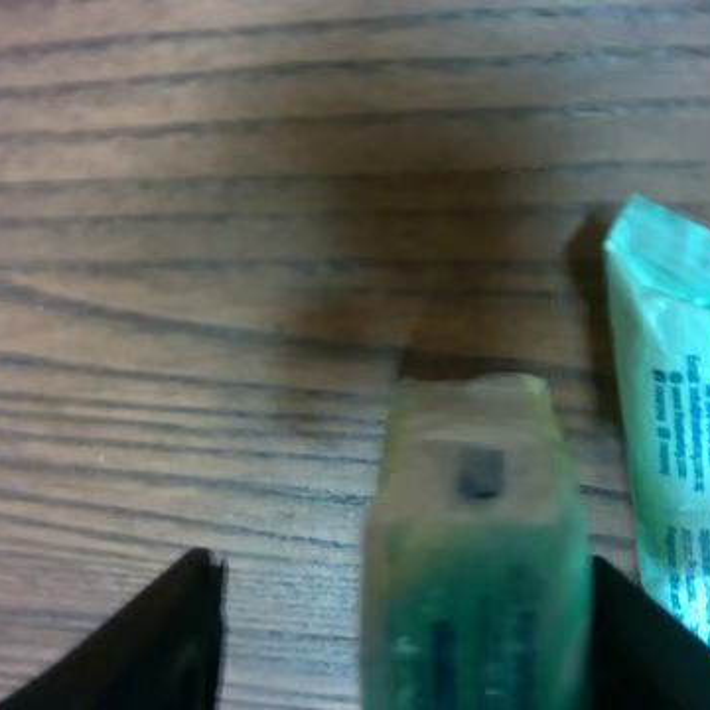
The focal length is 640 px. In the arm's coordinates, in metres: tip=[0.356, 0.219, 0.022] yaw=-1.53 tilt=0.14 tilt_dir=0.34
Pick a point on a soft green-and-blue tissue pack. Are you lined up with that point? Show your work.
Soft green-and-blue tissue pack: pixel (476, 578)
Where the gripper would land: (415, 586)
Gap right in the picture ≈ 0.007 m
Gap up in the picture ≈ 0.017 m
Picture right, in the arm's axes = (cos(yaw), sin(yaw)) = (cos(-1.53), sin(-1.53)) = (0.041, -0.999)
Picture up, in the arm's axes = (-sin(yaw), cos(yaw)) = (0.999, 0.041)
Move = gap right * picture right + gap up * picture up = 0.007 * (0.041, -0.999) + 0.017 * (0.999, 0.041) = (0.017, -0.006) m
New position = tip + move = (0.356, 0.219) + (0.017, -0.006) = (0.373, 0.213) m
Distance to move = sqrt(0.017^2 + (-0.006)^2) = 0.018 m
Lined up (within 0.02 m)? 0.018 < 0.02, so yes
